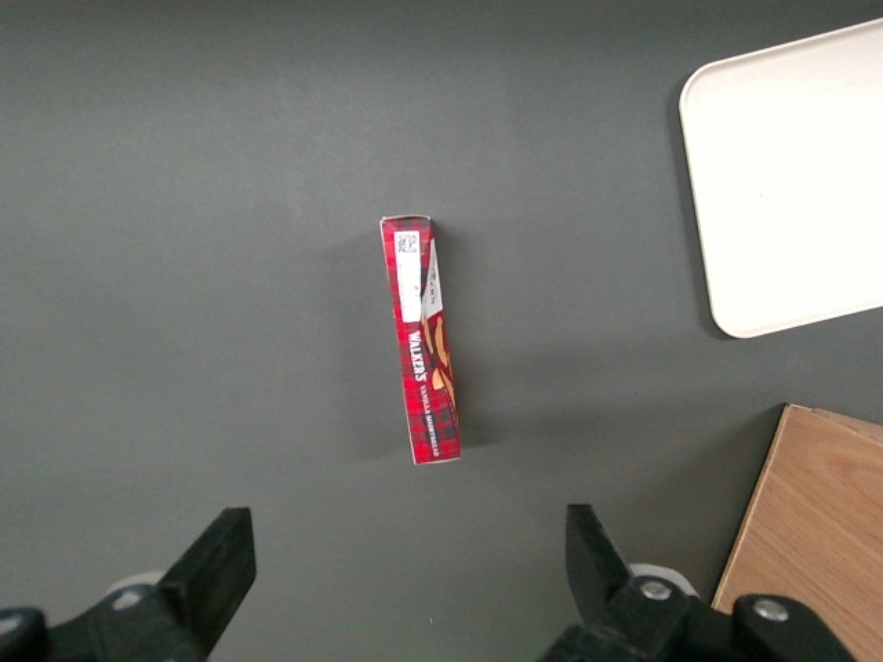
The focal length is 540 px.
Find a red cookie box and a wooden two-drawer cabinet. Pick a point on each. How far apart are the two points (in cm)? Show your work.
Red cookie box: at (424, 341), depth ≈ 44.1 cm
Wooden two-drawer cabinet: at (814, 531), depth ≈ 48.2 cm
Offset in the image plane ≈ 39.2 cm
Depth offset = 48.2 − 44.1 = 4.1 cm
Total distance = √(offset in the image plane² + depth offset²) = √(39.2² + 4.1²) = 39.4 cm
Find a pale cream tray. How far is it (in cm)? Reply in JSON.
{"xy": [794, 181], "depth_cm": 51.6}
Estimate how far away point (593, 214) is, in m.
0.524
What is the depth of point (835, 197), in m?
0.520
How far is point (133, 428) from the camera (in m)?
0.564
